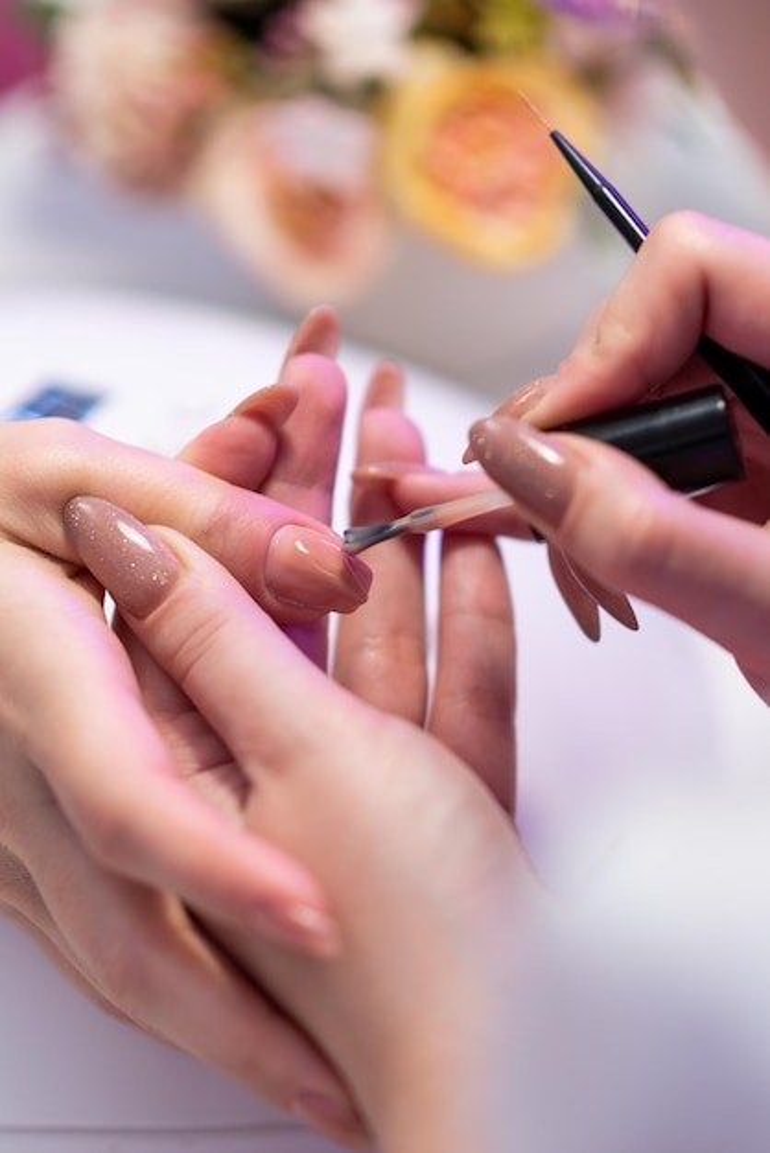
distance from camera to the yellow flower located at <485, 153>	537 mm
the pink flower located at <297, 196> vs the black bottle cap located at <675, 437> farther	the pink flower
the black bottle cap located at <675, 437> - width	15 mm
